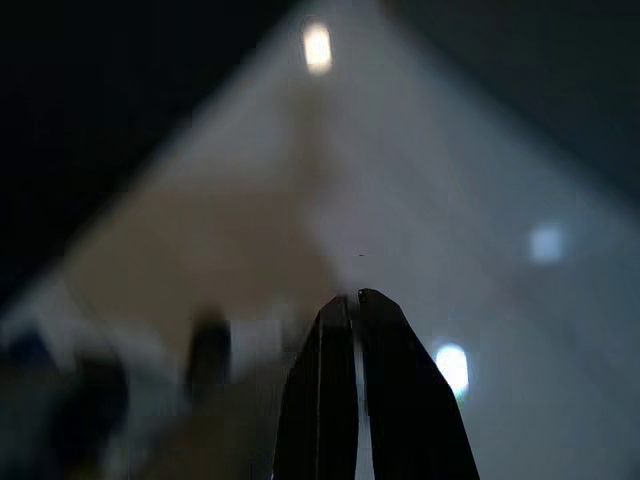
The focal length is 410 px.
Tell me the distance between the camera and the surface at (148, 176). The depth of the surface at (148, 176) is 0.747 metres.
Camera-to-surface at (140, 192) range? Relative to the camera, the surface at (140, 192) sits at a depth of 0.748 metres.
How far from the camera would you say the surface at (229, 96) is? The distance between the camera and the surface at (229, 96) comes out to 0.715 metres.
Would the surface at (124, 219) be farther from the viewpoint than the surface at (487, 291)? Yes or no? yes
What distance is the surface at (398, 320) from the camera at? From the viewpoint of this photo, the surface at (398, 320) is 0.087 metres away.
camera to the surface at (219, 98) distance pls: Relative to the camera, the surface at (219, 98) sits at a depth of 0.717 metres.
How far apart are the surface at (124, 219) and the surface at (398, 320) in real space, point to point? The surface at (124, 219) and the surface at (398, 320) sit about 0.766 metres from each other.
